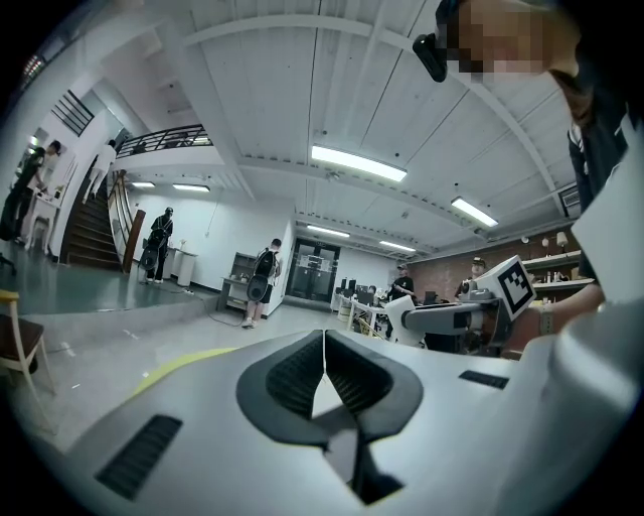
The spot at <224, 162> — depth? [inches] Looks like 84 in.
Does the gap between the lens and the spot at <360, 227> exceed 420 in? no
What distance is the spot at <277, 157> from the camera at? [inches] I'd say 90 in.
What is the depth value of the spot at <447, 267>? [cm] The depth is 413 cm.
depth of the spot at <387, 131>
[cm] It's roughly 147 cm from the lens.
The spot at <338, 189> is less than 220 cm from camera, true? no
